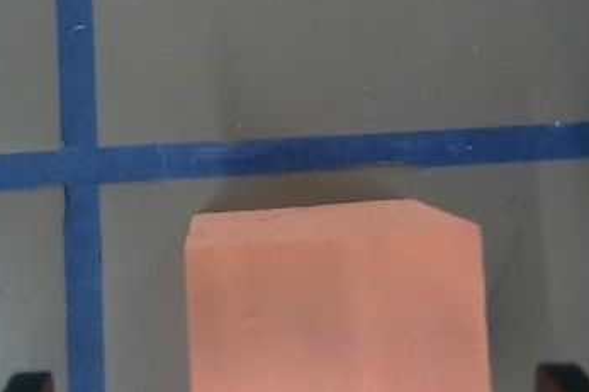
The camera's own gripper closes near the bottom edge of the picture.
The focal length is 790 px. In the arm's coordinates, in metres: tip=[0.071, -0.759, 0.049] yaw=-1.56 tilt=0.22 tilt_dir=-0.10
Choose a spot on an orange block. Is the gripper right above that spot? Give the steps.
Orange block: pixel (342, 389)
Where the gripper would land: (289, 386)
Error right in the picture ≈ 0.010 m
Error up in the picture ≈ 0.001 m
Picture right, in the arm's axes = (cos(yaw), sin(yaw)) = (cos(-1.56), sin(-1.56)) = (0.011, -1.000)
Picture up, in the arm's axes = (-sin(yaw), cos(yaw)) = (1.000, 0.011)
Move = error right × picture right + error up × picture up = 0.010 × (0.011, -1.000) + 0.001 × (1.000, 0.011) = (0.001, -0.010) m
Goal = tip + move = (0.071, -0.759) + (0.001, -0.010) = (0.072, -0.769) m
Distance to move = √(0.001² + (-0.010)²) = 0.010 m
Lined up (within 0.02 m)? 0.010 < 0.02, so yes
